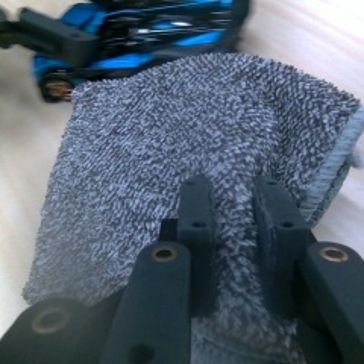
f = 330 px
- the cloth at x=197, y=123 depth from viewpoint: 10.4 centimeters
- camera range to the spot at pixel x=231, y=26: 17.0 centimeters
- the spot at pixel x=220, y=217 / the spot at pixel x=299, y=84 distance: 4.7 centimeters
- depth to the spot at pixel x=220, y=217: 8.4 centimeters
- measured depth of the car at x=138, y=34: 18.5 centimeters
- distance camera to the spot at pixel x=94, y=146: 12.3 centimeters
